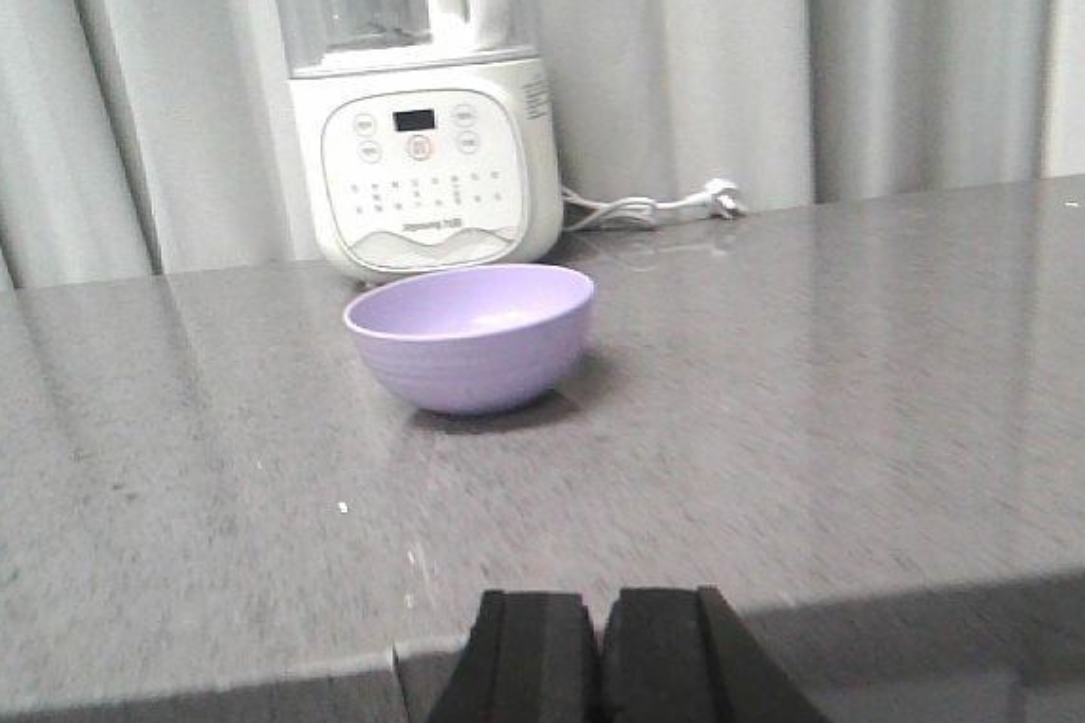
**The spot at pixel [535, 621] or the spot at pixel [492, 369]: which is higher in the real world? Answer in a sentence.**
It's the spot at pixel [535, 621].

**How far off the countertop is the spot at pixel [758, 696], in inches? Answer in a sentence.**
Its height is 5.2 inches.

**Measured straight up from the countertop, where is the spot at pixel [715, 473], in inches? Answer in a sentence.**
It's 0.0 inches up.

